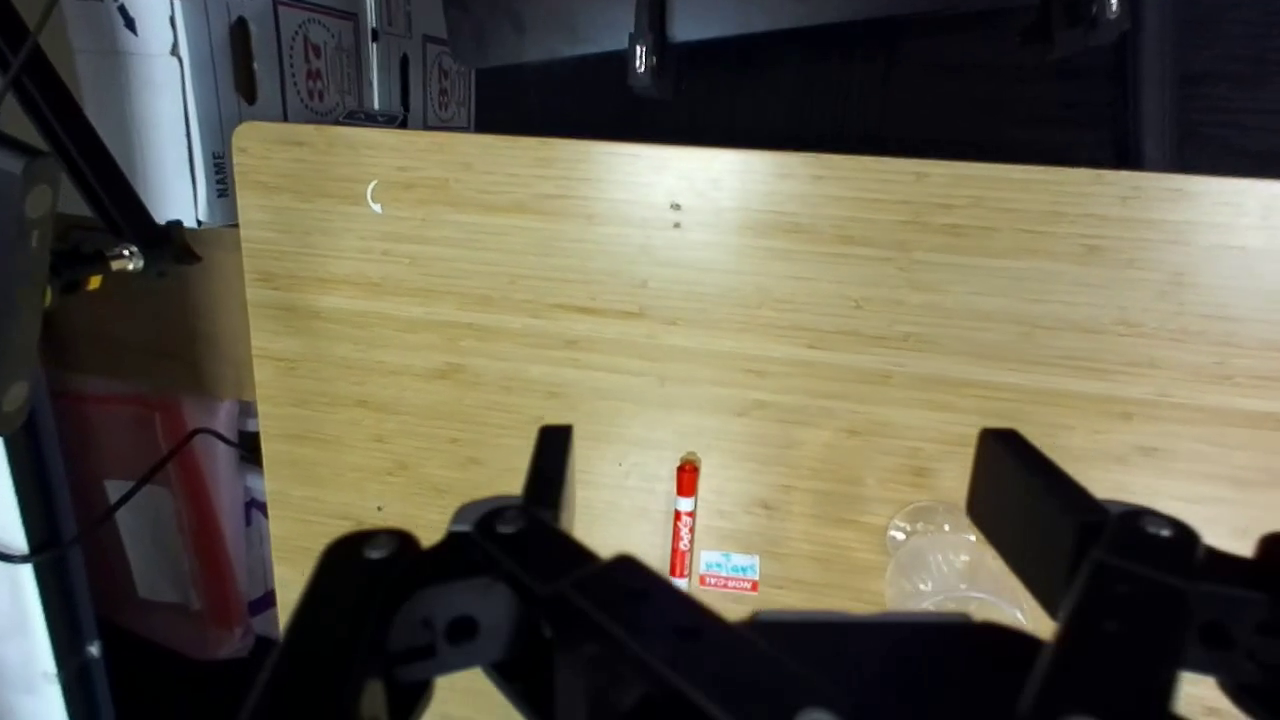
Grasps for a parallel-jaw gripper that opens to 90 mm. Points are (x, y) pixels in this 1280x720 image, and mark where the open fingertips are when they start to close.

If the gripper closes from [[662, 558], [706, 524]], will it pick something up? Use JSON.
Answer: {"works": false, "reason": "slips"}

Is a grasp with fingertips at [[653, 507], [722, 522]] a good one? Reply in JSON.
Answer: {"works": true}

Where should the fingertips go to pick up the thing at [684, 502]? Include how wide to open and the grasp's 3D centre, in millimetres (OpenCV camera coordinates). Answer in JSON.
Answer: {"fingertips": [[667, 512], [708, 517]], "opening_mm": 36, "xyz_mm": [39, 129, 624]}

